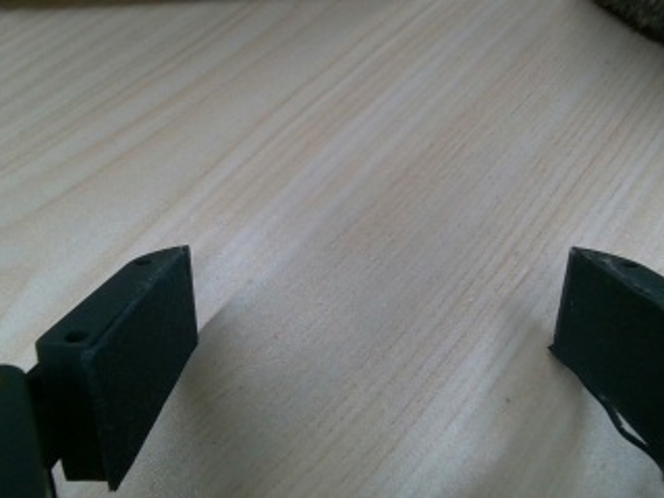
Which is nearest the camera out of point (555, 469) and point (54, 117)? point (555, 469)
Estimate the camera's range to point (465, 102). 13.7 centimeters
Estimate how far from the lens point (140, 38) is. 15.3 centimeters
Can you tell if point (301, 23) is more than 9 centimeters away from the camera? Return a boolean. true
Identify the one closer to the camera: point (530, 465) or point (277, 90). point (530, 465)
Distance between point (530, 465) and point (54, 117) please 15.7 centimeters
